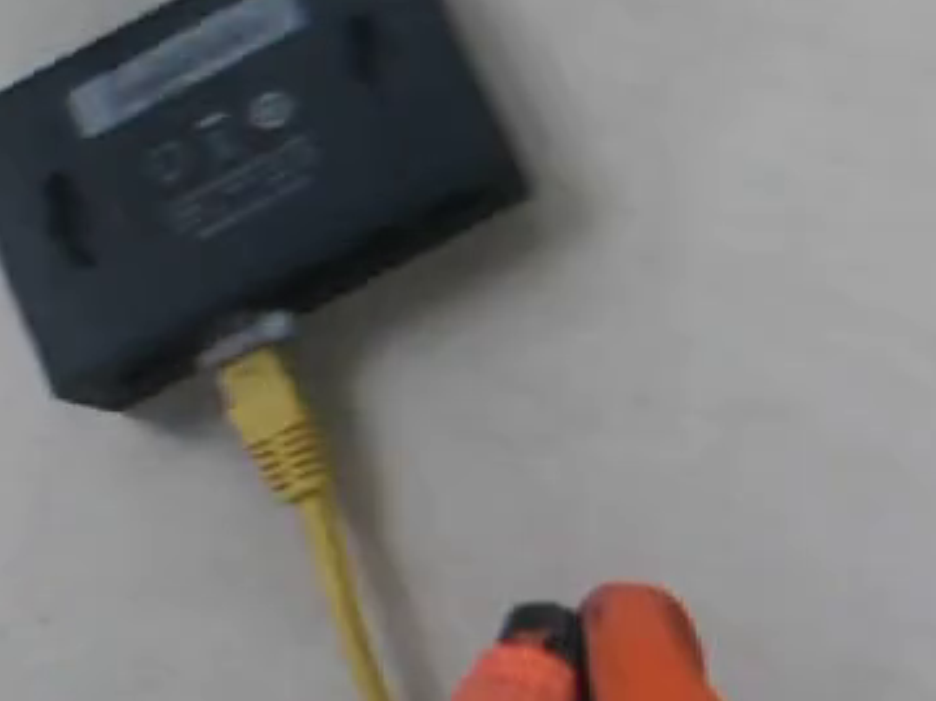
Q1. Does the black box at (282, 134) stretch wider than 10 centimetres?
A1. no

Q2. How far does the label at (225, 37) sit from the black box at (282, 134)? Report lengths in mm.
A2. 19 millimetres

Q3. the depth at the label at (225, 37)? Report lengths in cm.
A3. 21.0 centimetres

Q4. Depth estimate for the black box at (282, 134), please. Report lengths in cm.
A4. 20.7 centimetres

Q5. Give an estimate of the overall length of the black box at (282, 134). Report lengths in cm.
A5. 8.2 centimetres

